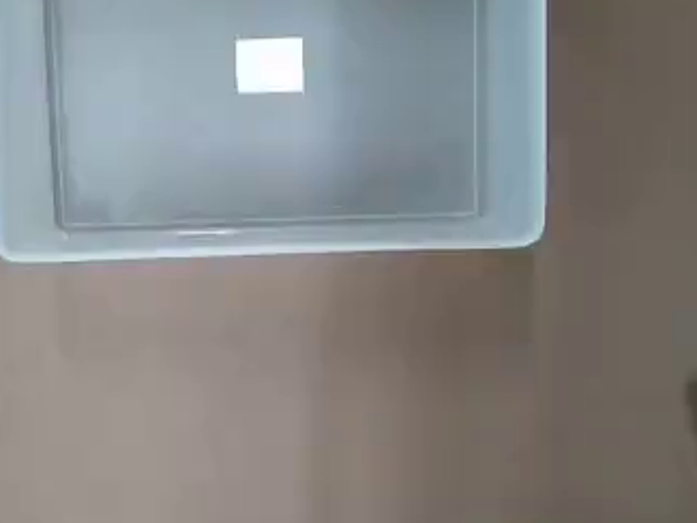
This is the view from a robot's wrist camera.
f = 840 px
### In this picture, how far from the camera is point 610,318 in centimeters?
60.4cm.

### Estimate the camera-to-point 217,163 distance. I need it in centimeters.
57.5cm.

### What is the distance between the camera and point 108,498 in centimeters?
58.3cm.

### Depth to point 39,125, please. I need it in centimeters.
53.1cm.

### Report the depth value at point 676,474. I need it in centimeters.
61.8cm.

